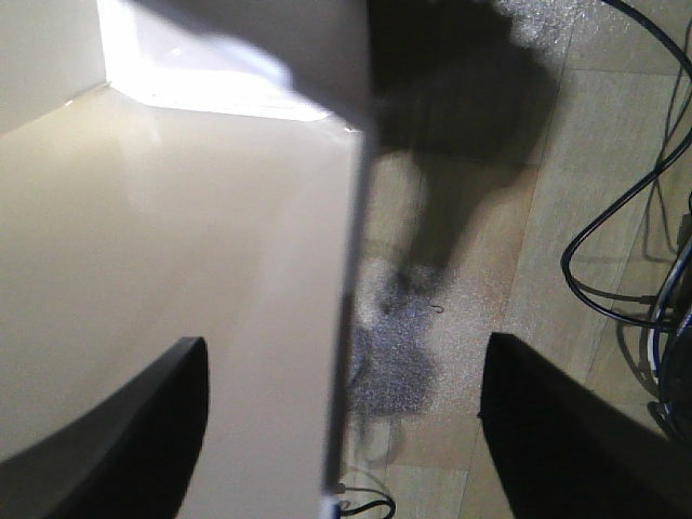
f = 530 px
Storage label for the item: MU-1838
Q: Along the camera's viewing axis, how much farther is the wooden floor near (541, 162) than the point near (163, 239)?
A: 288 mm
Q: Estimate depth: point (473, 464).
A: 847 mm
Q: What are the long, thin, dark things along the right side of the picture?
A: Black cables
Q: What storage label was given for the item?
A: The storage label is MU-1838.
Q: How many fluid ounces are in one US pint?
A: 16 fluid ounces
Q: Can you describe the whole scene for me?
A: The camera looks down at a wood-look floor with some dark shadows on it. A large, blurry, pale object with flat sides fills much of the left, and black cables lie on the right. Two dark gripper fingers reach in from the bottom corners.
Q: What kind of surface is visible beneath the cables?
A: A wood-look floor
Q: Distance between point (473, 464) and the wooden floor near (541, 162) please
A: 494 mm
